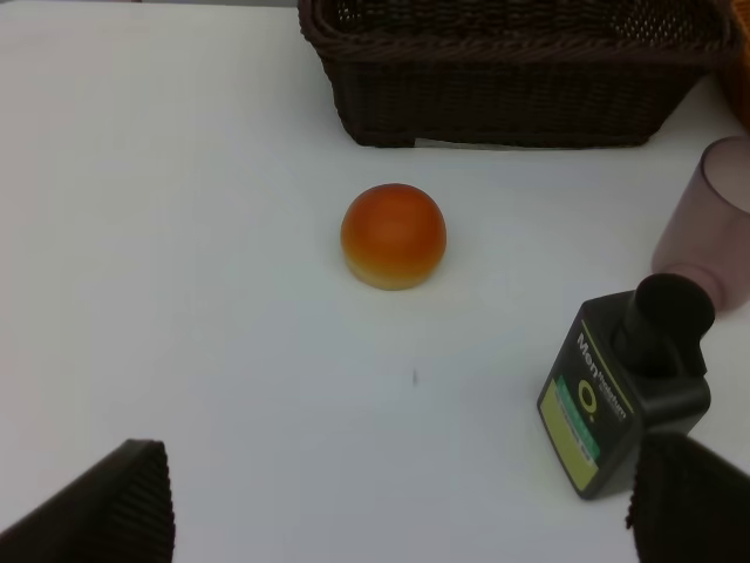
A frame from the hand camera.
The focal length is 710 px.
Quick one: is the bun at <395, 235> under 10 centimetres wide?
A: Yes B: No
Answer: A
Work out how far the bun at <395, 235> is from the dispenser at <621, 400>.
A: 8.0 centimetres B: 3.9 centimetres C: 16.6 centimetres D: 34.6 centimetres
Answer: C
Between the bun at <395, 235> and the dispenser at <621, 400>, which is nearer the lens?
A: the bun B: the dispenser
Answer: B
